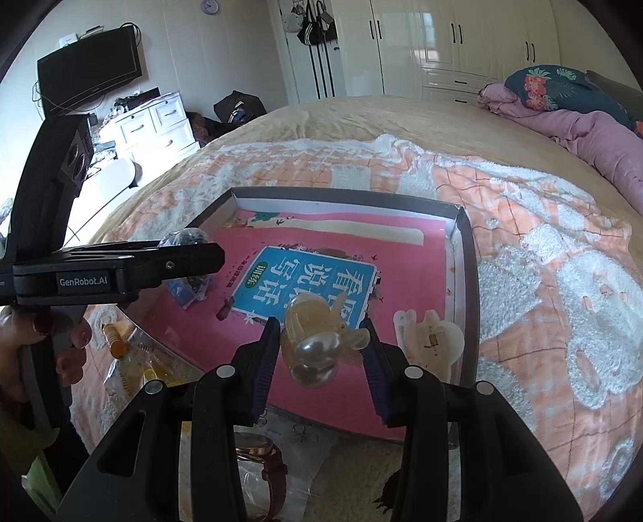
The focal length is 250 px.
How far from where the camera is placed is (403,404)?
66 mm

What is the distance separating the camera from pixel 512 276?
0.186 m

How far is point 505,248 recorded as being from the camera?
0.702ft

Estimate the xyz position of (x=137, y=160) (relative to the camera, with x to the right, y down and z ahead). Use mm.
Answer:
(-1066, -604, 1057)

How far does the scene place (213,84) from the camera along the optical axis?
5.515ft

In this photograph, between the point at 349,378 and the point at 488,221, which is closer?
the point at 349,378

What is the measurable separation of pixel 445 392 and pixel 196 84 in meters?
2.427

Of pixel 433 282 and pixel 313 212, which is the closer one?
pixel 433 282

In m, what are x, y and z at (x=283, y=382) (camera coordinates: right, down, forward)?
(-0.026, 0.084, 0.161)

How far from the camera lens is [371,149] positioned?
46.8cm

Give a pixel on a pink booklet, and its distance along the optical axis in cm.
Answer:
(406,277), 21.5 cm

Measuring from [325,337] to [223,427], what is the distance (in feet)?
0.165

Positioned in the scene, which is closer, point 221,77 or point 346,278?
point 346,278

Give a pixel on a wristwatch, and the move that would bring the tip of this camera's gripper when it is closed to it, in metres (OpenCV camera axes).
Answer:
(263,461), offset (-0.028, 0.059, -0.041)

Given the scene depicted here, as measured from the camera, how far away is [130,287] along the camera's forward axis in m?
0.082

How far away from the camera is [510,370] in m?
0.127

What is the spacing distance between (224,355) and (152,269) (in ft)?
0.354

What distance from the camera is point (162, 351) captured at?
7.39 inches

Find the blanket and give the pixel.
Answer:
(562, 281)

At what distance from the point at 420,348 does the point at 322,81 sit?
11.445 ft
